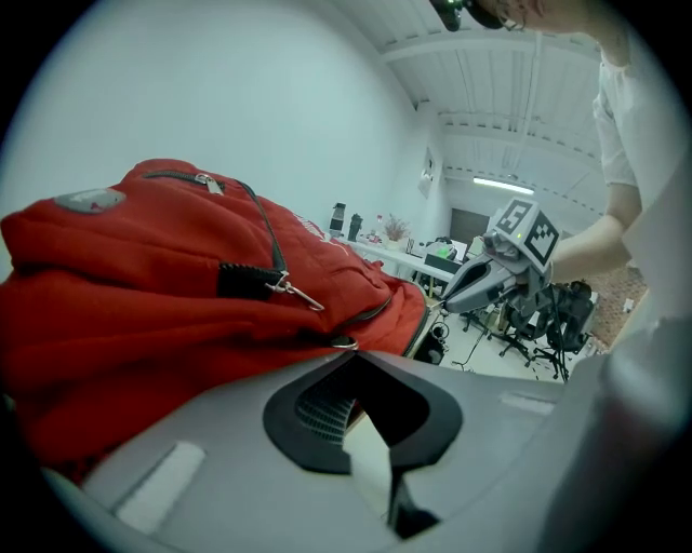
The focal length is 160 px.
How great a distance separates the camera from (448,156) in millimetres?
2537

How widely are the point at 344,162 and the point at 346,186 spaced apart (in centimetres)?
18.8

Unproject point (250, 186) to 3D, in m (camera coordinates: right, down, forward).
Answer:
(-0.521, -0.476, 0.730)

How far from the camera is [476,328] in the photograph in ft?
7.007

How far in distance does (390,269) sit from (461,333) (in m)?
1.427

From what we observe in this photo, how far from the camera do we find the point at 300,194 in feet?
3.185

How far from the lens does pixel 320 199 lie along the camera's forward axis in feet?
3.603

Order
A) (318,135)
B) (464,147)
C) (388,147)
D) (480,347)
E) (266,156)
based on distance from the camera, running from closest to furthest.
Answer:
(266,156)
(318,135)
(388,147)
(480,347)
(464,147)

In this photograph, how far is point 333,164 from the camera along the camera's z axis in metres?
1.057

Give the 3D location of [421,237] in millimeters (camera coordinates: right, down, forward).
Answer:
(1113, -588, 2337)

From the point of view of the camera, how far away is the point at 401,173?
171.0 cm

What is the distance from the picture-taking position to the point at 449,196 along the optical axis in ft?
12.265

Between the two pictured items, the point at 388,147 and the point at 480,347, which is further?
the point at 480,347

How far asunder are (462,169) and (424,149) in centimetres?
221.5

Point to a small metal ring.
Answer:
[344,344]

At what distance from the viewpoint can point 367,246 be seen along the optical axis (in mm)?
1026

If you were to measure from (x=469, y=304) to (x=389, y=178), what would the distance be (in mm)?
1821
